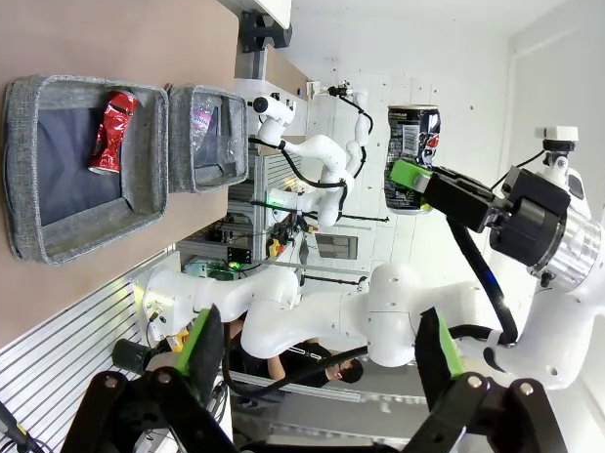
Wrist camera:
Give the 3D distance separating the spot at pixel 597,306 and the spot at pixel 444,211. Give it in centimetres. The distance is about 21 cm.
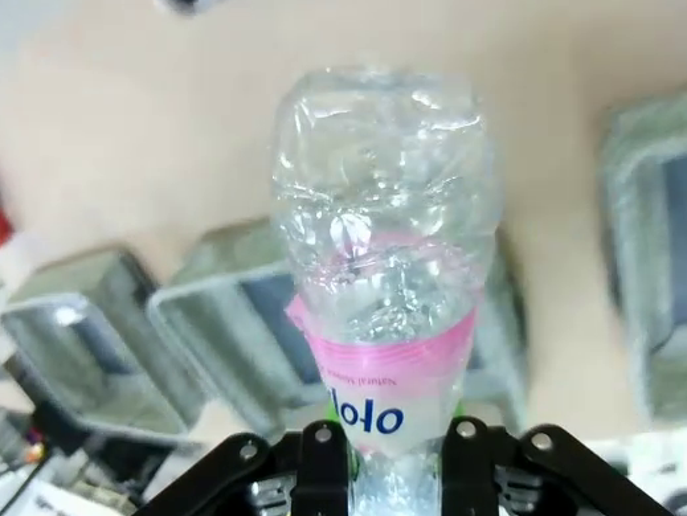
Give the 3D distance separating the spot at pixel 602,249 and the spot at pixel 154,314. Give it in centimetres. The distance is about 37 cm.
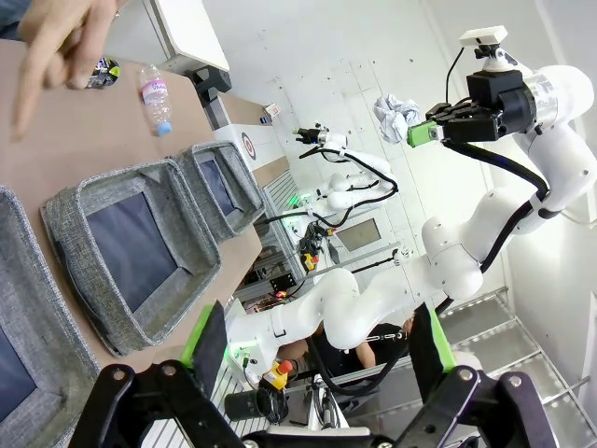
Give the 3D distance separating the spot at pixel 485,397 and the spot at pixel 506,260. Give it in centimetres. The distance is about 409 cm.
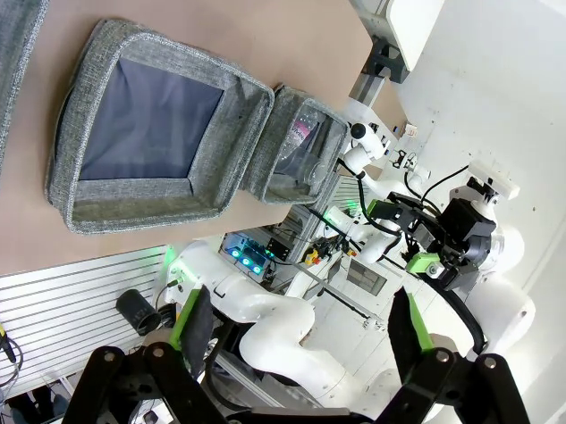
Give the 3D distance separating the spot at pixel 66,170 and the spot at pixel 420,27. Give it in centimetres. The distance is about 133 cm.
